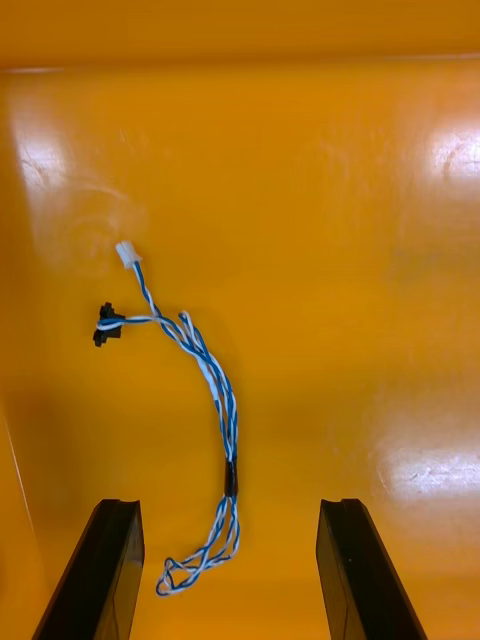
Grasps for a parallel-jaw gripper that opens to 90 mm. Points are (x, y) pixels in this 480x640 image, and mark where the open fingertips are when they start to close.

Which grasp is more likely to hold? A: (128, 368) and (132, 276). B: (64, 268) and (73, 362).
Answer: A

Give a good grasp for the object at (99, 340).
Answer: [[120, 368], [128, 276]]

